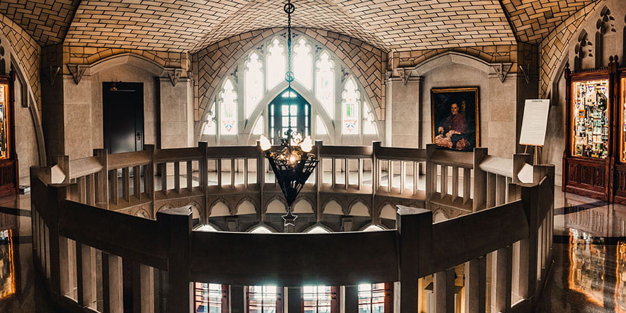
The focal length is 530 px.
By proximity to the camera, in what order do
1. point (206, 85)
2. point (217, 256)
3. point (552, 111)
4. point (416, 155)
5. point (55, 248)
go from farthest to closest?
point (206, 85)
point (552, 111)
point (416, 155)
point (55, 248)
point (217, 256)

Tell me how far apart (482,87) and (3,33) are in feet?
29.7

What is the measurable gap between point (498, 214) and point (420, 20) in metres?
7.53

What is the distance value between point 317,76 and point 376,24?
2.71 metres

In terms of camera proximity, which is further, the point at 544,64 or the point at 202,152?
the point at 544,64

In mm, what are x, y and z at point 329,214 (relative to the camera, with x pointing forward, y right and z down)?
(8936, 277, 959)

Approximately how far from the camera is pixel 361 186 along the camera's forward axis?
8854 millimetres

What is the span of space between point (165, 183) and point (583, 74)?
7.12 meters

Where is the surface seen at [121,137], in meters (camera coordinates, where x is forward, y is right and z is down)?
(11.33, -4.12, -0.41)

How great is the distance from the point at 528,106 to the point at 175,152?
20.0 ft

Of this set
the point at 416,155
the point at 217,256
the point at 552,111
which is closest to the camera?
the point at 217,256

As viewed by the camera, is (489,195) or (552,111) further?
(552,111)

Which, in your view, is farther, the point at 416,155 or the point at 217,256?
the point at 416,155

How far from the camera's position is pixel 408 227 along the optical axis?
9.07 ft

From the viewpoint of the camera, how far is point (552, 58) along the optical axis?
33.3 feet

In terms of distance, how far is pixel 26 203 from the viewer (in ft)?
26.8

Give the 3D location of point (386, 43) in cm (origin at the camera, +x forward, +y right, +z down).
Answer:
(1156, 158, -245)

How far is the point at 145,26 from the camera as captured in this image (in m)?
10.1

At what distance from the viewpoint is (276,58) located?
13185mm

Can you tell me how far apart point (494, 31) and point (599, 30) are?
175cm

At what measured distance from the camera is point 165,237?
279 cm

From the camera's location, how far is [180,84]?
11748mm

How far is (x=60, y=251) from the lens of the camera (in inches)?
141
